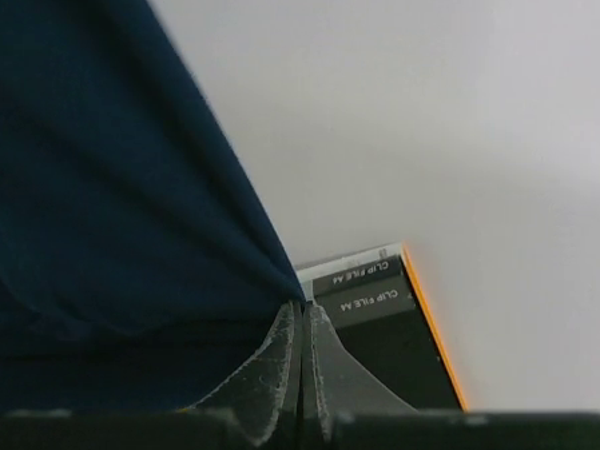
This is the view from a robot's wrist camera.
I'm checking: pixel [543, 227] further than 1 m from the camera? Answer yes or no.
No
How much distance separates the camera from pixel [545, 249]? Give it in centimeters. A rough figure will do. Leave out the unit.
43
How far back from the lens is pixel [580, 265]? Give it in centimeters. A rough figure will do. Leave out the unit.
43
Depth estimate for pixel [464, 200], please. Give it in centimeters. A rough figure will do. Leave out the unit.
44
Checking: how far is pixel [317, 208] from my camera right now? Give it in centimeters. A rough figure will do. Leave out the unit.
48
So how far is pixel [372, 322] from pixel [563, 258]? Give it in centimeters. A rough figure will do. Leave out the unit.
17
